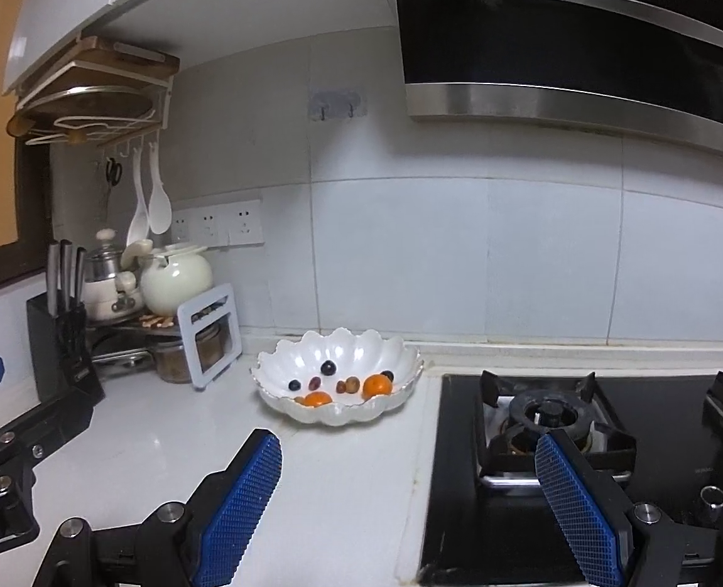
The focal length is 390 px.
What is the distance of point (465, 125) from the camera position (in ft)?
2.067

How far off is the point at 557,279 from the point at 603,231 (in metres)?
0.133

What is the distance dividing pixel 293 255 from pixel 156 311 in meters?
0.304

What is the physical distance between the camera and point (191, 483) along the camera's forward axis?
438 millimetres

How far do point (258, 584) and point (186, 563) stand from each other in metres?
0.327

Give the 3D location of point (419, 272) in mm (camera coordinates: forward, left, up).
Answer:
(725, -108, 41)

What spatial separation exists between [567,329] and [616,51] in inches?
20.79

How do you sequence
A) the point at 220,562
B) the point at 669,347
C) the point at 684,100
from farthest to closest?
1. the point at 669,347
2. the point at 684,100
3. the point at 220,562

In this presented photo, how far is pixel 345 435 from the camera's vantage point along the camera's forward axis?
54.1cm

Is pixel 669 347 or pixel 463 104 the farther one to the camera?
pixel 669 347

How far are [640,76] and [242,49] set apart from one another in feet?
2.433

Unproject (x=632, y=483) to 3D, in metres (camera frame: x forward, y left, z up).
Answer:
(0.351, -0.332, -0.234)

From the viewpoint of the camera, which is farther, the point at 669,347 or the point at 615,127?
the point at 669,347

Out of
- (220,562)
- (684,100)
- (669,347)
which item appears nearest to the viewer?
(220,562)

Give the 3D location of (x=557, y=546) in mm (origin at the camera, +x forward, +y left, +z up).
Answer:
(296, -194, -258)

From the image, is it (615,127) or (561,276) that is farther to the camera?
(561,276)

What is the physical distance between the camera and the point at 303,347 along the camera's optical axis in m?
0.732

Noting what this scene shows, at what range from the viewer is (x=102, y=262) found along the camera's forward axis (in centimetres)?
70.9

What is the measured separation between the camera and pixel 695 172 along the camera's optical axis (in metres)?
0.525

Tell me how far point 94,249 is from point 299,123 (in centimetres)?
52.4

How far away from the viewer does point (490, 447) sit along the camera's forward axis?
0.407m

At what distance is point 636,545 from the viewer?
5.4 cm

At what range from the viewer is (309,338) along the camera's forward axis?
0.746 meters
